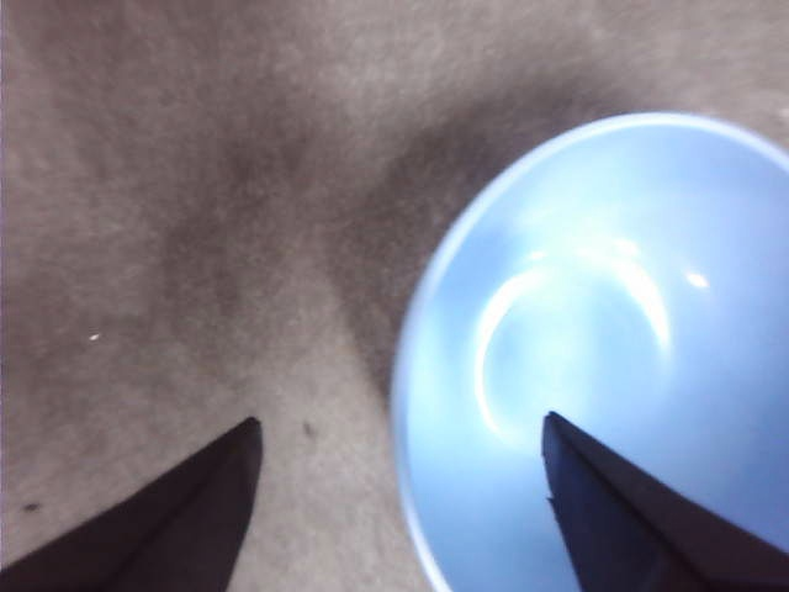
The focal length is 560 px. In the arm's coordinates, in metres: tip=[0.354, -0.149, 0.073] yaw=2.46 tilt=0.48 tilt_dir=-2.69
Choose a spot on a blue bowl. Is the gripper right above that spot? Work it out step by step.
Blue bowl: at (607, 290)
Going straight down, the gripper lands at: (408, 431)
Gap right in the picture: about 0.073 m
Gap up in the picture: about 0.034 m
Picture right, in the arm's axes = (cos(yaw), sin(yaw)) = (cos(2.46), sin(2.46)) = (-0.777, 0.630)
Picture up, in the arm's axes = (-sin(yaw), cos(yaw)) = (-0.630, -0.777)
Move = gap right * picture right + gap up * picture up = 0.073 * (-0.777, 0.630) + 0.034 * (-0.630, -0.777) = (-0.078, 0.020) m
Target = tip + move = (0.354, -0.149) + (-0.078, 0.020) = (0.276, -0.129) m
Length of the move = sqrt((-0.078)^2 + 0.020^2) = 0.081 m
Lined up (within 0.02 m)? 0.081 >= 0.02, so no
